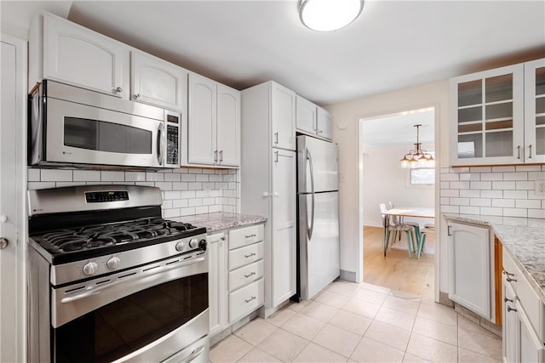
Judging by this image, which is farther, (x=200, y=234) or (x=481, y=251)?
(x=481, y=251)

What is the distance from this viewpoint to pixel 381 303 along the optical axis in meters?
2.57

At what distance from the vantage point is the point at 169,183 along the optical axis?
87.5 inches

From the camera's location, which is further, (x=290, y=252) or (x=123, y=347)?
(x=290, y=252)

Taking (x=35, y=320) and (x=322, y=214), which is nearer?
(x=35, y=320)

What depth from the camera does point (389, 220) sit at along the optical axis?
4398mm

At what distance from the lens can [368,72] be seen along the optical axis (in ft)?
7.75

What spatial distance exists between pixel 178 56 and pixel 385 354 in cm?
274

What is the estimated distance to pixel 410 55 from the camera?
6.69 feet

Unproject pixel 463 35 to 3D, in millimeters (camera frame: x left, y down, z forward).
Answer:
(-1317, -1009, 1754)

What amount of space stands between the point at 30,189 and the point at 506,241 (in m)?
2.72

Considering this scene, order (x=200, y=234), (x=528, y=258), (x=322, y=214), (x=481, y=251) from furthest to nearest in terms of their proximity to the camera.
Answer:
1. (x=322, y=214)
2. (x=481, y=251)
3. (x=200, y=234)
4. (x=528, y=258)

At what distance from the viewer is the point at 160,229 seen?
1596 mm

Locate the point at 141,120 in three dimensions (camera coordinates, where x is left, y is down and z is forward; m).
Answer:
(0.87, -0.41, 1.70)

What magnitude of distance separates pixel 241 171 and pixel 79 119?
1.34 m

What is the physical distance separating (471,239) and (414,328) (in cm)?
88

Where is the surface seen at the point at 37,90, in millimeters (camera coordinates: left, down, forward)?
(1301, -503, 1406)

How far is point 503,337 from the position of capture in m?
1.52

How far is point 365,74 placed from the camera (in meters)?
2.40

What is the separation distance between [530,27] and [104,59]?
9.00 ft

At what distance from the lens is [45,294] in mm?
1142

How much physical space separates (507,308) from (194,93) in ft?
7.92

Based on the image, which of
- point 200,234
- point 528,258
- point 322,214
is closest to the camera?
point 528,258
